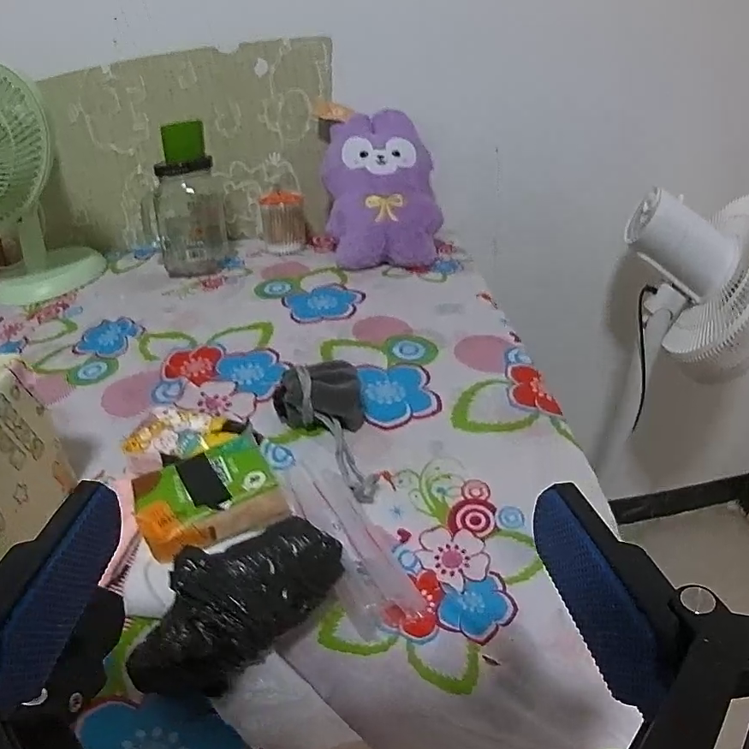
**Question:** To slide the white floor fan away from the centre of the photo, which side of it should I push, right or left?
**Answer:** left

**Question:** Tallying items from right to left across the image, does the purple plush toy get tallied before the white floor fan?
**Answer:** no

